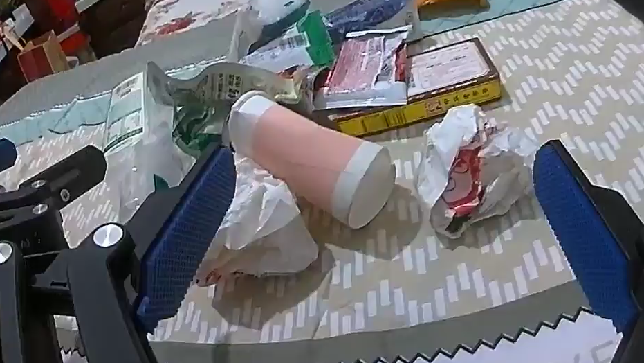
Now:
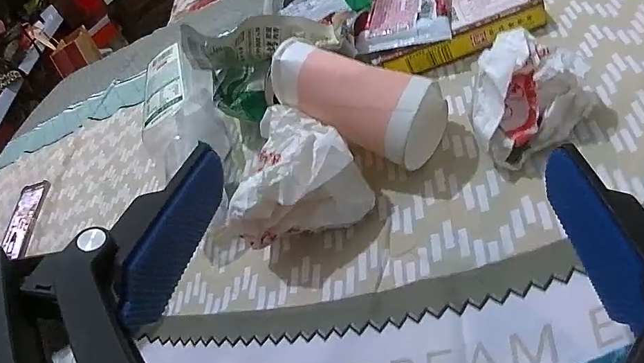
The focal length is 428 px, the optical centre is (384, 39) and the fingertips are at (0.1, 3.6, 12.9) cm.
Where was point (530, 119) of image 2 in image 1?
[472, 192]
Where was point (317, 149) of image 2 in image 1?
[266, 201]
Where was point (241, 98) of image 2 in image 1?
[199, 138]
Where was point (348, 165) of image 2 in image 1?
[295, 218]
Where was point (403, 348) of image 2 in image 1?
out of view
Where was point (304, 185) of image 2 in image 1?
[251, 232]
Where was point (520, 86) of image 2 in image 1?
[465, 161]
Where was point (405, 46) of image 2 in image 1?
[361, 106]
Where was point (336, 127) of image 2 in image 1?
[286, 181]
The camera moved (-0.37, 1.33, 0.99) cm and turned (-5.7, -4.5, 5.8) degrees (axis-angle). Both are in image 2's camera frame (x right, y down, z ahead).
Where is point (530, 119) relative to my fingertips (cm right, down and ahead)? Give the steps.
Match in image 1: (472, 192)
Lens distortion: too large to triangulate
Estimated depth ≈ 20.1 cm
Right of the camera ≈ 7.3 cm
Down from the camera ≈ 3.9 cm
Offset = (right, down, depth) - fingertips = (7.3, 3.9, 20.1) - (0.1, 3.6, 12.9) = (7.2, 0.3, 7.2) cm
Between the fingers? no
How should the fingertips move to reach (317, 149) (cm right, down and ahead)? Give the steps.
Match in image 1: (266, 201)
Lens distortion: too large to triangulate
Estimated depth ≈ 21.2 cm
Right of the camera ≈ -3.4 cm
Down from the camera ≈ 5.6 cm
Offset = (right, down, depth) - fingertips = (-3.4, 5.6, 21.2) - (0.1, 3.6, 12.9) = (-3.5, 2.0, 8.3) cm
Between the fingers? no
